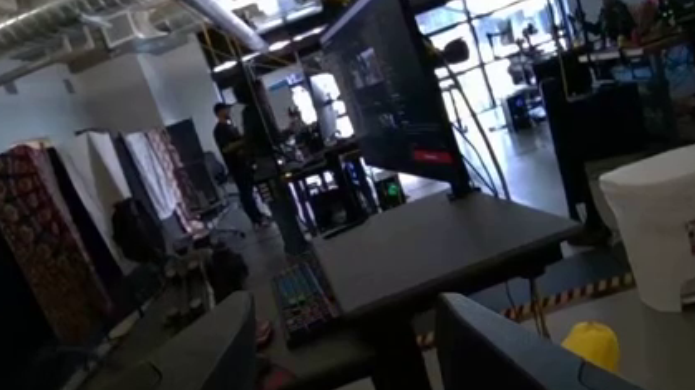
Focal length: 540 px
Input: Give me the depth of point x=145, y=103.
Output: Roughly 5.16 m
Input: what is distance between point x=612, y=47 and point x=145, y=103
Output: Roughly 4.09 m
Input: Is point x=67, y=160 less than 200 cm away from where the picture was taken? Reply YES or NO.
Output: NO
